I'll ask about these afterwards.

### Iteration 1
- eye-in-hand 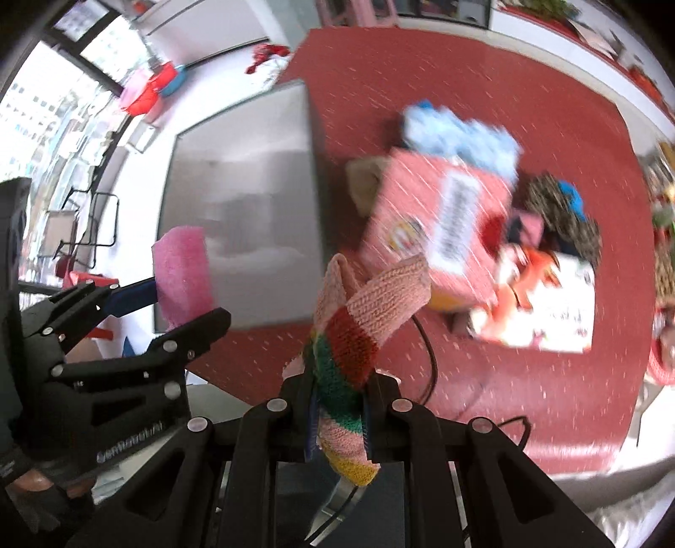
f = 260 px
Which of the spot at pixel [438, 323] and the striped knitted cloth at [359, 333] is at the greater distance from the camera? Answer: The spot at pixel [438, 323]
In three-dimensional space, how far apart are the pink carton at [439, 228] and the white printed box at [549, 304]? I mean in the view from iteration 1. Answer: 6.0 in

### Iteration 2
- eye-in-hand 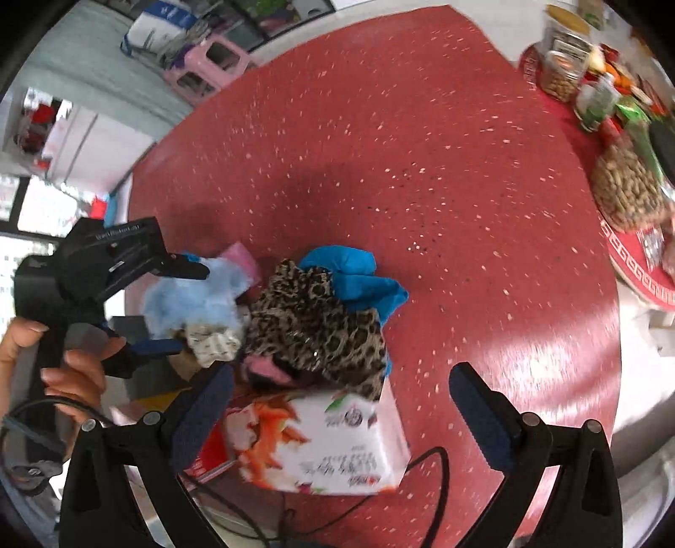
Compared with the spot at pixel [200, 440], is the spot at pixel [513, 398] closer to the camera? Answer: No
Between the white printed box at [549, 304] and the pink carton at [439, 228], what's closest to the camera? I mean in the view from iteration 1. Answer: The pink carton
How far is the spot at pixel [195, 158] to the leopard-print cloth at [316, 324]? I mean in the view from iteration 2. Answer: 14.2 in
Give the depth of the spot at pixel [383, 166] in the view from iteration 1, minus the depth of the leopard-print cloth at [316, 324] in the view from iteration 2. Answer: 2.8 in
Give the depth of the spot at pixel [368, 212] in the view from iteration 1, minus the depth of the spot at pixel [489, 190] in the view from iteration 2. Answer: 3.5 in
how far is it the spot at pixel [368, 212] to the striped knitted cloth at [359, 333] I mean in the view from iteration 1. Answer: 8.6 in
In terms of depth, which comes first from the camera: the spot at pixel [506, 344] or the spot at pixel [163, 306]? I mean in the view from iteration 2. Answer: The spot at pixel [506, 344]
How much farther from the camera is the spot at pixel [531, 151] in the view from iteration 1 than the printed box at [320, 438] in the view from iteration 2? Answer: 3.4 in
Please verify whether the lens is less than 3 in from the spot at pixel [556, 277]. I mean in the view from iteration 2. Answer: No
